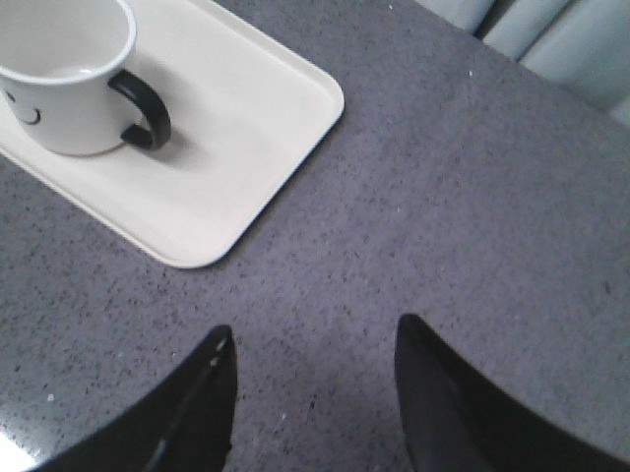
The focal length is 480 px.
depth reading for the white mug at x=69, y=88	284 millimetres
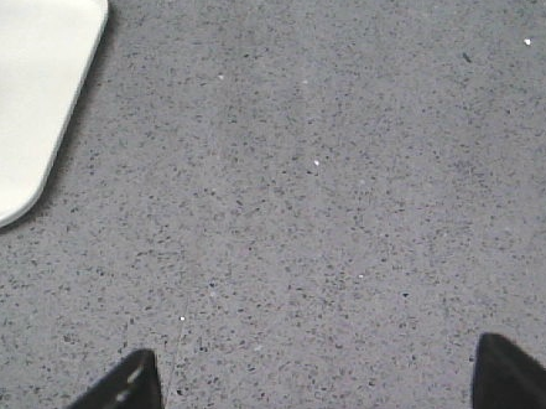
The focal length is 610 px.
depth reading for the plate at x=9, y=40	428 millimetres
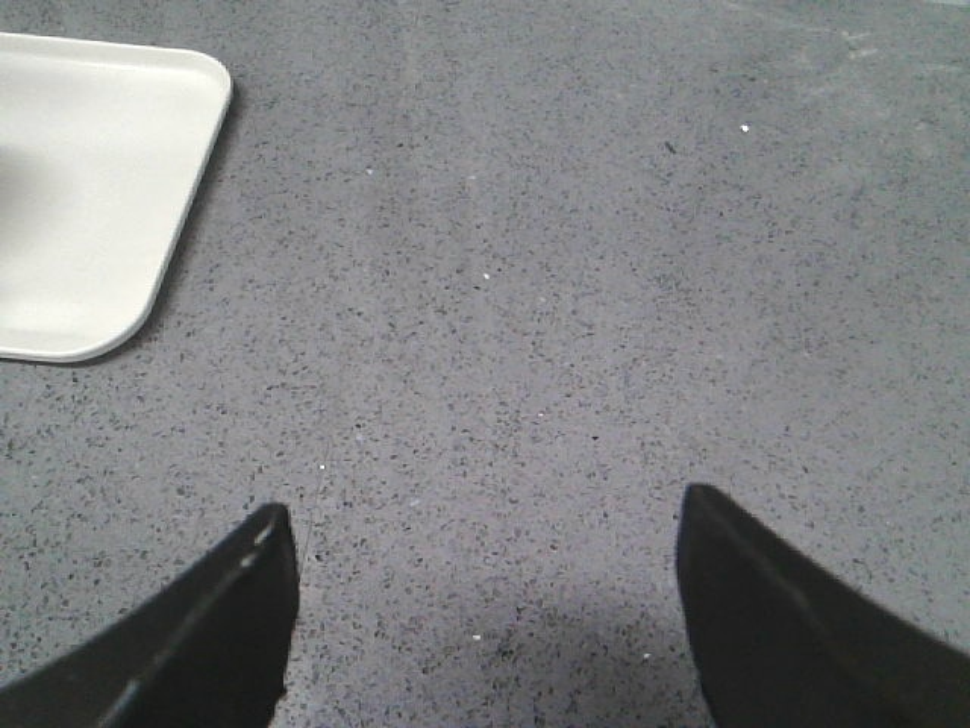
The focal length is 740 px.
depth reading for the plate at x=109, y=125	428 millimetres
